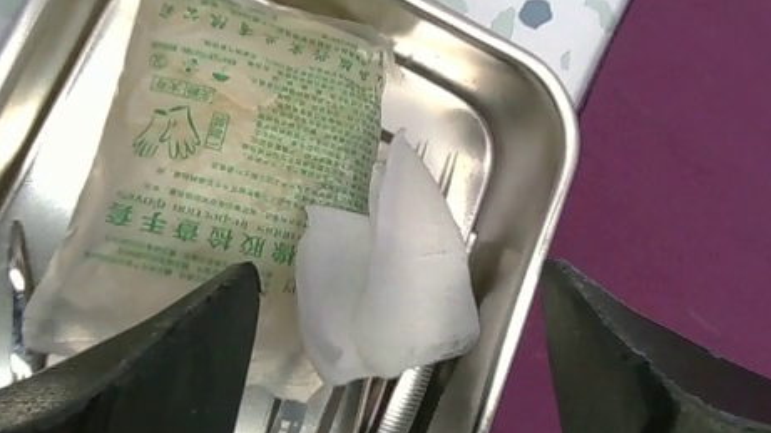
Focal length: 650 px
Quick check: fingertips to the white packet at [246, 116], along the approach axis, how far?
Approx. 55 millimetres.
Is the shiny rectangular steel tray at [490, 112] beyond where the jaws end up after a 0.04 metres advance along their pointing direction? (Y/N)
Y
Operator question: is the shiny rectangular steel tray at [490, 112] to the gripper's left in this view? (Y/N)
N
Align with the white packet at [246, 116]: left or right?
The white packet at [246, 116]? left.
